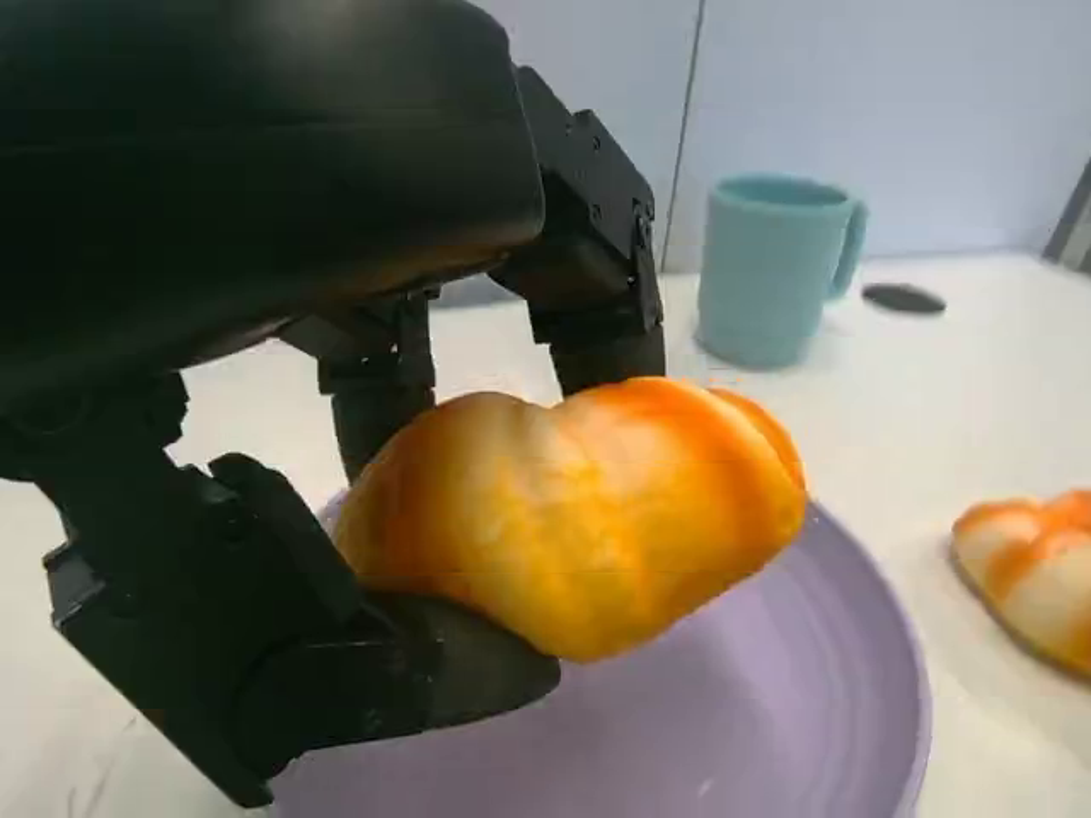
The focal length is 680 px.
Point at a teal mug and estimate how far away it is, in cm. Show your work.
Location: (776, 263)
Opposite edges: (771, 369), (790, 177)
Size in pixels = √((790 - 771)² + (369 - 177)²) = 193 px
Real size ≈ 10.3 cm
Distance from the camera = focal length × real size / size in pixels = 680 × 10.3 / 193 = 36.3 cm
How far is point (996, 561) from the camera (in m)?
0.23
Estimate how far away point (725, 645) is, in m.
0.22
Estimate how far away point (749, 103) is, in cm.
40.8
